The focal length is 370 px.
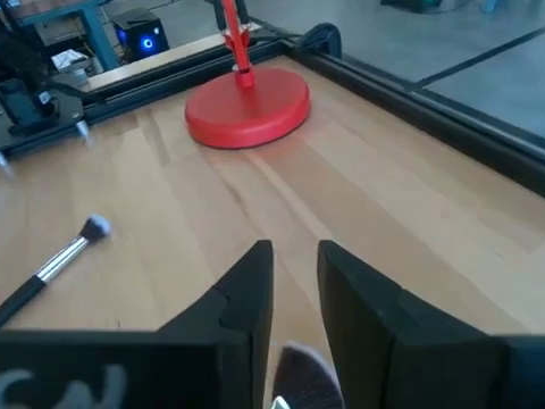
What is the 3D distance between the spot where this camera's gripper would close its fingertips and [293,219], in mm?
198

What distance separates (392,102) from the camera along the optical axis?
0.407 metres

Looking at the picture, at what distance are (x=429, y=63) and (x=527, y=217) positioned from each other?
8.167 ft

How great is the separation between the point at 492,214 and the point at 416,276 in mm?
88

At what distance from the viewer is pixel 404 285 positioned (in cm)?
24.4

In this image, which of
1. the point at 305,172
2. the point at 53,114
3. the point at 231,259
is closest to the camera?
the point at 231,259

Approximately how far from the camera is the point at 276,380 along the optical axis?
208 mm

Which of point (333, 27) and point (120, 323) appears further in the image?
point (333, 27)

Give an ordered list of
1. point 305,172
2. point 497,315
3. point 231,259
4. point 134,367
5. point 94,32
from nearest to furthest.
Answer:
1. point 134,367
2. point 497,315
3. point 231,259
4. point 305,172
5. point 94,32

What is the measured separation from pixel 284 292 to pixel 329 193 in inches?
4.27

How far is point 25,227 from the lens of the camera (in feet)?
1.145

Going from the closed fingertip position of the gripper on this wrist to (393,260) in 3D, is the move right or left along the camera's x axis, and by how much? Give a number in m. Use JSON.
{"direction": "right", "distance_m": 0.078}

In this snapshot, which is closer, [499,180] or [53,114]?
[499,180]

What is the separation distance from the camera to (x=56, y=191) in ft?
1.280

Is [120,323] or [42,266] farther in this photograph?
[42,266]

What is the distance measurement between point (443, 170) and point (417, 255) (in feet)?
0.342

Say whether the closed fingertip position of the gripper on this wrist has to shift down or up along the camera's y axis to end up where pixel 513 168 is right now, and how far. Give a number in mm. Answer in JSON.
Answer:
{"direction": "up", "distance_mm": 48}

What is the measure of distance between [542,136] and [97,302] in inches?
78.13

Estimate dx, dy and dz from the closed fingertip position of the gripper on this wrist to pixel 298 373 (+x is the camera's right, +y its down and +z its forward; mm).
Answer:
(8, 77, 100)

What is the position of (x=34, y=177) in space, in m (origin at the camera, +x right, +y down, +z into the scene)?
(-0.276, -0.031, 0.417)

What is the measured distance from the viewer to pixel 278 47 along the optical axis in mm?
579

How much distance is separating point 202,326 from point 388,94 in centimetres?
40.1

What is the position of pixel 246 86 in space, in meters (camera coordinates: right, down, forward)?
(-0.032, -0.143, 0.452)

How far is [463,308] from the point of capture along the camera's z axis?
0.227 m

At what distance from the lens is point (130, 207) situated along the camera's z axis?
0.351m

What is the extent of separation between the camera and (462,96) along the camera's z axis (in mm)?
2057

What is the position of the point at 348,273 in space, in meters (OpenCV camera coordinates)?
(0.017, 0.016, 0.085)
